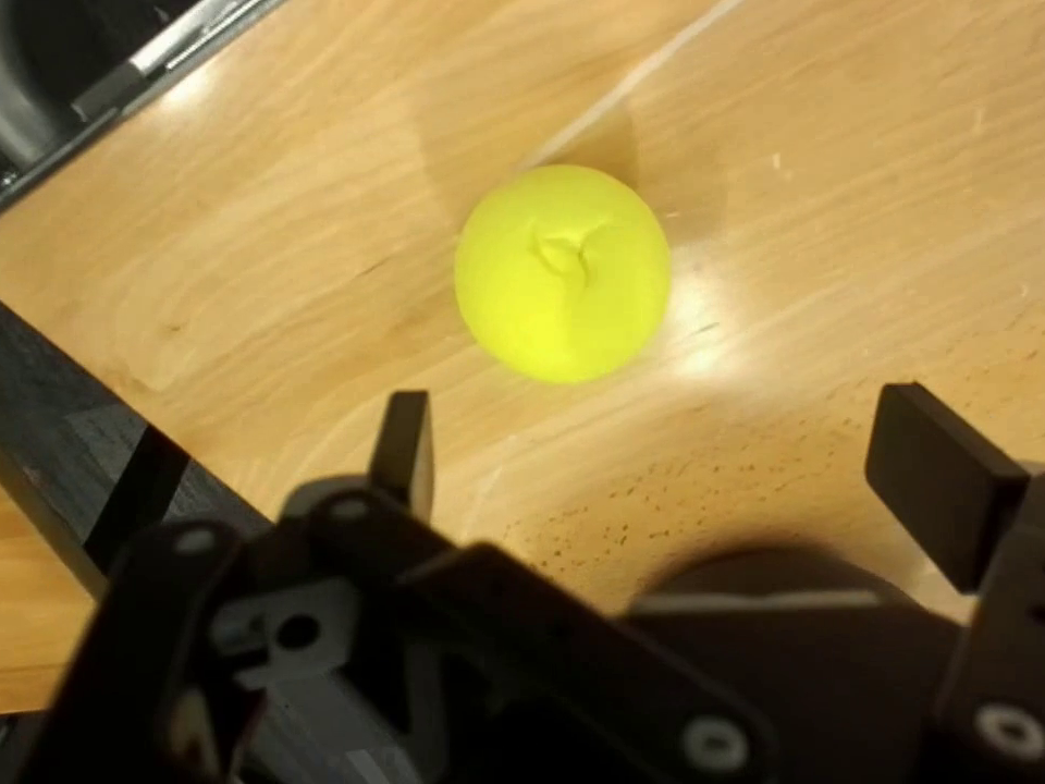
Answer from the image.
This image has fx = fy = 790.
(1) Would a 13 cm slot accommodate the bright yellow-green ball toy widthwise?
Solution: yes
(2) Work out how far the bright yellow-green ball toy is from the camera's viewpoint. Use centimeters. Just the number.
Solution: 19.6
